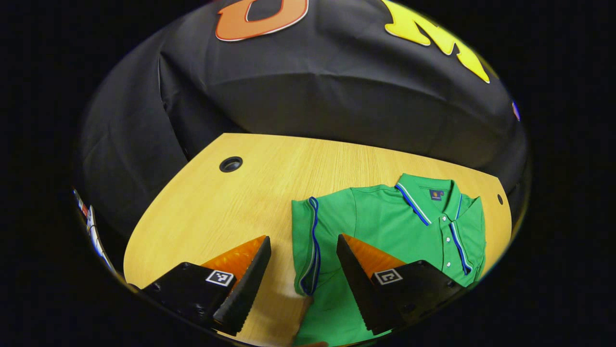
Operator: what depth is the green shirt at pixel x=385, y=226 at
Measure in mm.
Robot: Roughly 185mm.
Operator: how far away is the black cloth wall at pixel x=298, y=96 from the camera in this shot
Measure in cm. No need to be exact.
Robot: The depth is 29cm.
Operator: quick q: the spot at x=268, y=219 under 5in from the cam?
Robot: no
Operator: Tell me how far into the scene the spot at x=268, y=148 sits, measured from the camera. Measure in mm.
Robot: 335mm or so.
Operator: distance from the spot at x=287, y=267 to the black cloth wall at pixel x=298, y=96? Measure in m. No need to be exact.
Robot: The distance is about 0.35m.
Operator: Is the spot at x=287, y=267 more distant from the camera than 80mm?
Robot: yes
